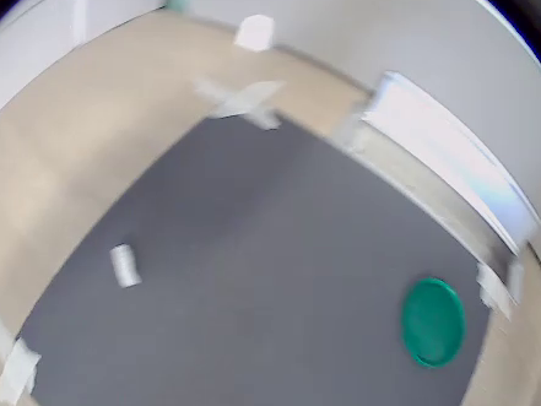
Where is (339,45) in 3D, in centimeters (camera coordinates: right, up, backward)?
(9.1, 21.1, -38.6)

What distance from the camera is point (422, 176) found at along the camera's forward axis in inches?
15.25

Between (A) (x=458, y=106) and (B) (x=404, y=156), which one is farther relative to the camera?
(B) (x=404, y=156)

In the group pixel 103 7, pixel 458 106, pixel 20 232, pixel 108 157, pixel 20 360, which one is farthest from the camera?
pixel 103 7

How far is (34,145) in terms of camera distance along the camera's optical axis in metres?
0.294

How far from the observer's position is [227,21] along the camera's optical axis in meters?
0.441

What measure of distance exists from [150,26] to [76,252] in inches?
16.00

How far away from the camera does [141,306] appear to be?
0.238m

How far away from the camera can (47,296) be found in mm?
221

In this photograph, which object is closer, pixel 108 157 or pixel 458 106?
pixel 108 157

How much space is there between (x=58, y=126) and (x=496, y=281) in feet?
1.838

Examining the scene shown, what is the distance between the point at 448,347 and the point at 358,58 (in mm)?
353

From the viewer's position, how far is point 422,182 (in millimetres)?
379

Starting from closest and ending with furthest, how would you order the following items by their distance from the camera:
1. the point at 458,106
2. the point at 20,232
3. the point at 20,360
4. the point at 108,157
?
the point at 20,360 → the point at 20,232 → the point at 108,157 → the point at 458,106

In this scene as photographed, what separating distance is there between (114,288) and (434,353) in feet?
0.943

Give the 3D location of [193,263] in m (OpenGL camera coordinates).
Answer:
(-0.060, -0.046, -0.264)

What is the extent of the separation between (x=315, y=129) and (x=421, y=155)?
0.151 meters

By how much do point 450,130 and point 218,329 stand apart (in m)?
0.344

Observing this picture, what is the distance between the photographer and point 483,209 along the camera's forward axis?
384 millimetres

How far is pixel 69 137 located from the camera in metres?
0.307

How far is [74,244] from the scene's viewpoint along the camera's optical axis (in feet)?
0.821

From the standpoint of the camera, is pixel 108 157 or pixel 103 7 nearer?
pixel 108 157

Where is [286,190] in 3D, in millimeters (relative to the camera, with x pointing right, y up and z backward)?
(14, 11, -316)
